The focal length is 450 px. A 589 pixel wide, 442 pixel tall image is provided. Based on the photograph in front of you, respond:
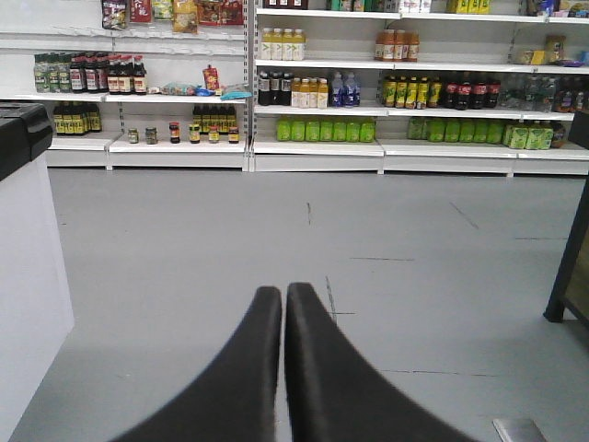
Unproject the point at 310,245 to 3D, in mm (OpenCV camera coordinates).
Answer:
(119, 205, 2095)

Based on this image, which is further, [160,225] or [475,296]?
[160,225]

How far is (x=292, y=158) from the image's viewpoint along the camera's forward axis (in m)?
3.009

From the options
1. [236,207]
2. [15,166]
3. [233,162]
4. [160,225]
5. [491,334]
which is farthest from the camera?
[233,162]

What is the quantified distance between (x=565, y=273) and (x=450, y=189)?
1298 mm

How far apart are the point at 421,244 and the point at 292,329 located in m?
2.139

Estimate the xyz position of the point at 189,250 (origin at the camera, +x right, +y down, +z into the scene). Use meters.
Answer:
(-0.423, 0.217, 2.014)

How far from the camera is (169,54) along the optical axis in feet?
10.183

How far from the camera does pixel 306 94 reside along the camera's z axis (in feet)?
9.620

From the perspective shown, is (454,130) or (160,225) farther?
(454,130)

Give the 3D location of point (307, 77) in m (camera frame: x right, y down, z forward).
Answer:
(0.155, -0.827, 3.055)

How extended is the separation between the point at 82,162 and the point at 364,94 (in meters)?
1.964

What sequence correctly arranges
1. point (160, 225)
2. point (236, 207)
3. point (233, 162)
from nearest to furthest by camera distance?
point (160, 225)
point (236, 207)
point (233, 162)

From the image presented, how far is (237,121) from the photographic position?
10.834 feet

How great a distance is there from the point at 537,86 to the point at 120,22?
2766 mm

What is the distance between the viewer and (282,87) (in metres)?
2.993

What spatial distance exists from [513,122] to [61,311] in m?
3.075

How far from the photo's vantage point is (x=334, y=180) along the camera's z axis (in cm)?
292.4

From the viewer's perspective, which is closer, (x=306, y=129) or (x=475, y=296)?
(x=475, y=296)

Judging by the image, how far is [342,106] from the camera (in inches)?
119.74

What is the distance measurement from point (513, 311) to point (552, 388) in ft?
1.227

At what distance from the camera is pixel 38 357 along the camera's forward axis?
0.869 metres

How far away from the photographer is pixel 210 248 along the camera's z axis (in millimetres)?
2040
